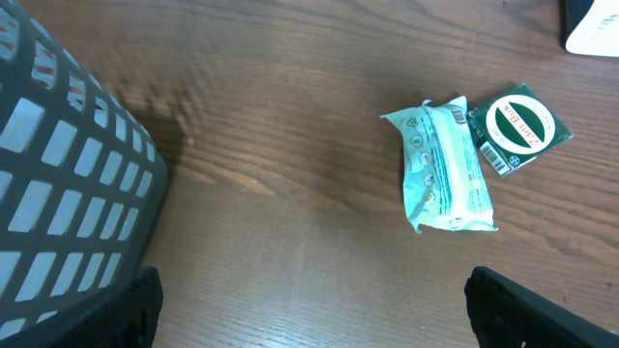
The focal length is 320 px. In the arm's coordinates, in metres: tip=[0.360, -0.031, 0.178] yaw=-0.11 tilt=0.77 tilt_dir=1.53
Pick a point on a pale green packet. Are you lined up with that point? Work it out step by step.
Pale green packet: at (448, 204)
Spot straight below the gripper: (323, 279)
Error right in the picture ~ 0.099 m
Error up in the picture ~ 0.058 m
Picture right, in the arm's axes = (cos(yaw), sin(yaw)) = (cos(-0.11), sin(-0.11)) = (0.994, -0.110)
Picture up, in the arm's axes = (-sin(yaw), cos(yaw)) = (0.110, 0.994)
Move = error right * picture right + error up * picture up = 0.099 * (0.994, -0.110) + 0.058 * (0.110, 0.994) = (0.105, 0.047) m
New position = tip + move = (0.360, -0.031) + (0.105, 0.047) = (0.465, 0.016) m
Length of the move = sqrt(0.105**2 + 0.047**2) = 0.115 m
Lined up (within 0.02 m)? 0.115 >= 0.02, so no
